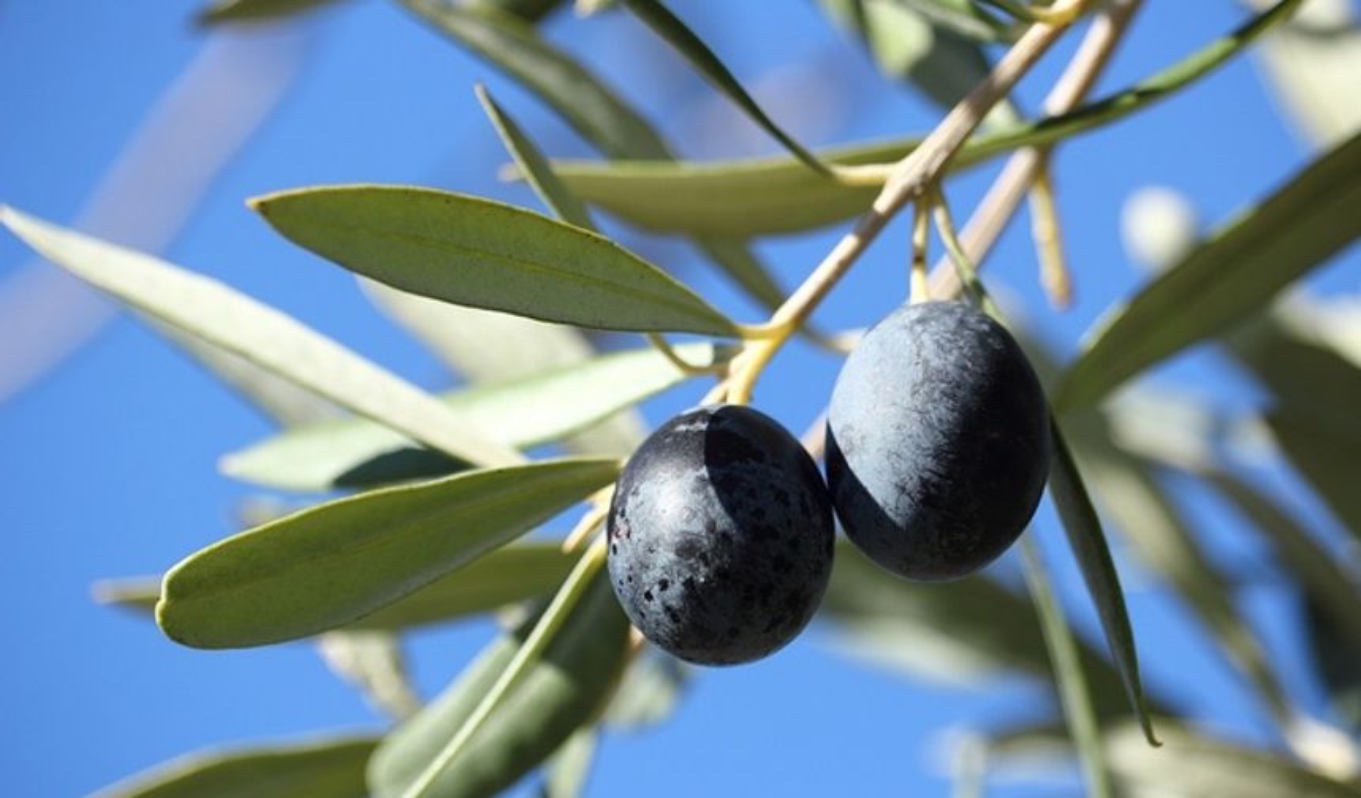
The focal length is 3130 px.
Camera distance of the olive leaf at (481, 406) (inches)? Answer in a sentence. From where the picture was taken, the olive leaf at (481, 406) is about 9.9 in away.
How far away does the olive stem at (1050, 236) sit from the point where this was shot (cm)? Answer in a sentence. Measured from the camera, the olive stem at (1050, 236) is 24.9 cm away.
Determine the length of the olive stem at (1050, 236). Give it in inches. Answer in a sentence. Based on the photo, the length of the olive stem at (1050, 236) is estimated at 0.5 in.
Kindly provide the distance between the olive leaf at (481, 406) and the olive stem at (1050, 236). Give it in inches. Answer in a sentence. Measured in 3D, the distance from the olive leaf at (481, 406) to the olive stem at (1050, 236) is 1.9 in.
